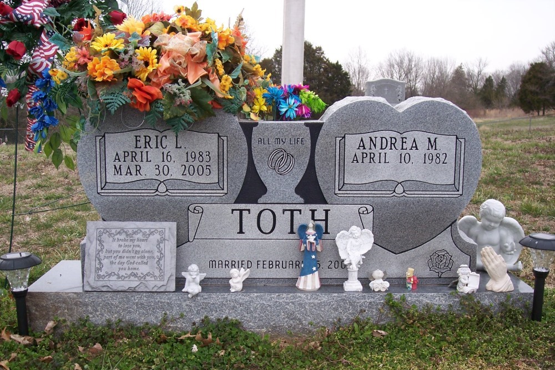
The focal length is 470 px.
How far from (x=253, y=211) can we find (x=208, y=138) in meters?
0.67

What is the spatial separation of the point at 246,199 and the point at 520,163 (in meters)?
8.19

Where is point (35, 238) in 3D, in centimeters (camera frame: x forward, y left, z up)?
(598, 310, -68)

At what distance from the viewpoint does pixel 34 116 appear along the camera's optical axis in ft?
12.5

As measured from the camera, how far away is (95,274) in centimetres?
348

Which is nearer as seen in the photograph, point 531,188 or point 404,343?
point 404,343

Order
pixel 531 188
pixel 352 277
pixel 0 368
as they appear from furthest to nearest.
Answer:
pixel 531 188, pixel 352 277, pixel 0 368

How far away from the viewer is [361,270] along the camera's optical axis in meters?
3.77

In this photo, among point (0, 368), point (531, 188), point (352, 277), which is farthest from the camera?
point (531, 188)

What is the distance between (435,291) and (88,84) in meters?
3.00

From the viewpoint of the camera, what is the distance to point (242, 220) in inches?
146

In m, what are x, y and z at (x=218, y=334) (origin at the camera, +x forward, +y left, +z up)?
(3.39, 0.42, -1.09)

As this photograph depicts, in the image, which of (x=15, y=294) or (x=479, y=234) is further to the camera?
(x=479, y=234)

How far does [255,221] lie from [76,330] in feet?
5.04

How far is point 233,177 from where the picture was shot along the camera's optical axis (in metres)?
3.66

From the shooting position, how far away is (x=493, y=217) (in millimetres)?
3893

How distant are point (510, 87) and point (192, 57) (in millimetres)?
33358

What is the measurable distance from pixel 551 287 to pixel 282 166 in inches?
115

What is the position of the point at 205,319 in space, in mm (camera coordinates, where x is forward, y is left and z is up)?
(3471, 535, -999)

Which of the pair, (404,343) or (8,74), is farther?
(8,74)

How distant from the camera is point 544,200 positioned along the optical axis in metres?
7.46

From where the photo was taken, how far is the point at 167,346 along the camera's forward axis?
129 inches

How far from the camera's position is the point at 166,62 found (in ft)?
10.8
